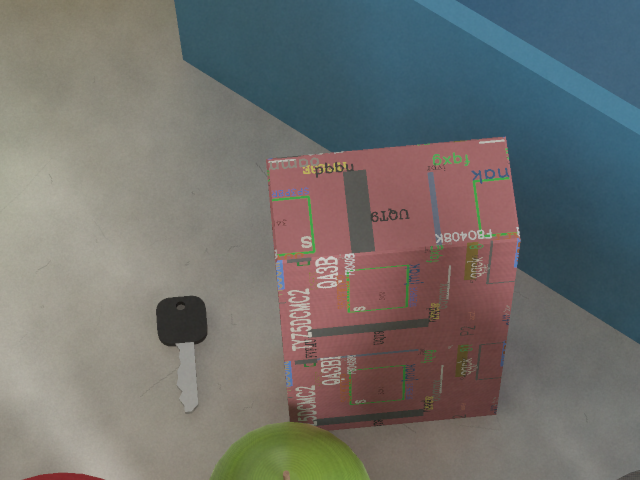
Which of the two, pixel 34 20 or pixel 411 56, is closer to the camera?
pixel 411 56

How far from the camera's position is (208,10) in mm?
993

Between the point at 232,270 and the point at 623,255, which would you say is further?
the point at 232,270

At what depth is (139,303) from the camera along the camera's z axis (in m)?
1.006

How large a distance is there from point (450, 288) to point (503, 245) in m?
0.038

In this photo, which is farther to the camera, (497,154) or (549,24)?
(549,24)

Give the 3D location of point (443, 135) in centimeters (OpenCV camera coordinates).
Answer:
(4.9, -4.2, 94.8)

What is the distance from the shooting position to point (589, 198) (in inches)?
35.88

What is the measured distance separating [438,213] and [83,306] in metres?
0.231

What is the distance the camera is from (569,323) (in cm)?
99.8

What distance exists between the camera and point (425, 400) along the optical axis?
958 millimetres

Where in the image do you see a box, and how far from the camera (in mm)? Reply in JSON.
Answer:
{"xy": [394, 281], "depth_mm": 845}

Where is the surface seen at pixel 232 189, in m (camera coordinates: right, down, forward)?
(-0.038, -0.022, 1.027)

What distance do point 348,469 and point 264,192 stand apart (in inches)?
6.24

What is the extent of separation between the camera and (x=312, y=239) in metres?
0.824

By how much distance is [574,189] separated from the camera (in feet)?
2.996

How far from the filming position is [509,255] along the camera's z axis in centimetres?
83.3

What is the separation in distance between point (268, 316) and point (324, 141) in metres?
0.083
